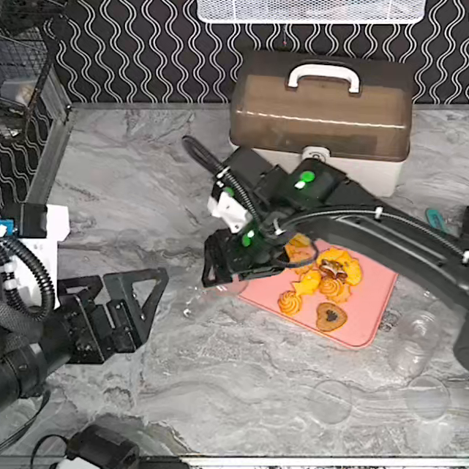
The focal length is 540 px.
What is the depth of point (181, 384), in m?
0.853
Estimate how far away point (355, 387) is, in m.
0.848
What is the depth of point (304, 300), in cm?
93.4
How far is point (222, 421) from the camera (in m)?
0.818
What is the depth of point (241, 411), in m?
0.827
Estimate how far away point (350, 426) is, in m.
0.814
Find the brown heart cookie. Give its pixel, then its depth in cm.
(328, 316), 90.9 cm
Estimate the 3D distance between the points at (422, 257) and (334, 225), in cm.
9.4
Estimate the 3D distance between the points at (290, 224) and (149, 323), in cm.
17.5
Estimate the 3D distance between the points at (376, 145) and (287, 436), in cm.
51.7
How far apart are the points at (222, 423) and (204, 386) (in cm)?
6.2
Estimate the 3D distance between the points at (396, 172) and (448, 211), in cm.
14.6
